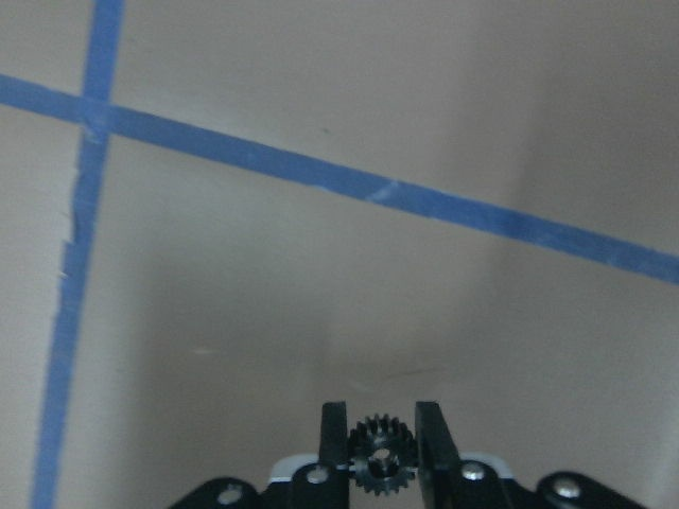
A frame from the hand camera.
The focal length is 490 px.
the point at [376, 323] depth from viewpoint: 21 centimetres
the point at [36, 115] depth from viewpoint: 19 centimetres
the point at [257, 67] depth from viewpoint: 19 centimetres
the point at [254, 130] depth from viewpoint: 19 centimetres
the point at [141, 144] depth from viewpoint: 20 centimetres
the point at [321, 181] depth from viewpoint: 20 centimetres
